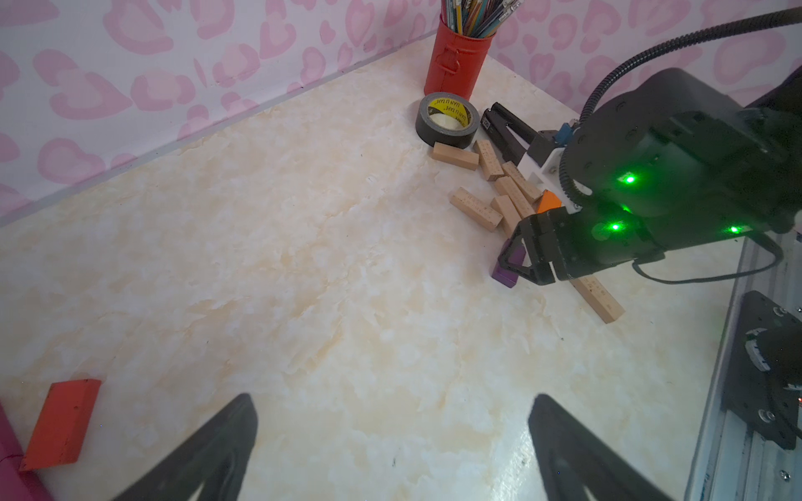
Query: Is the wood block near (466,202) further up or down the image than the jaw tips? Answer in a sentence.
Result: In the image, the wood block near (466,202) appears further up.
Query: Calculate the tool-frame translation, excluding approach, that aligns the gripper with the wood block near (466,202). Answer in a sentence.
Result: In the tool frame, pointing the fingers straight at the wood block near (466,202) calls for a shift of 0.107 metres to the right and 0.041 metres down.
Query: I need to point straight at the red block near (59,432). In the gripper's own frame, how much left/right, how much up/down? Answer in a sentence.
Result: The in-plane displacement from the gripper axis to the red block near (59,432) amounts to 0.276 metres to the left and 0.144 metres down.
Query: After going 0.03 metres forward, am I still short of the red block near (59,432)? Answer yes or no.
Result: Yes
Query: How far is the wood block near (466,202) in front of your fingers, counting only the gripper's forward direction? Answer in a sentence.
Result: In the pointing direction, the distance still to close between the jaws and the wood block near (466,202) is 0.331 metres.
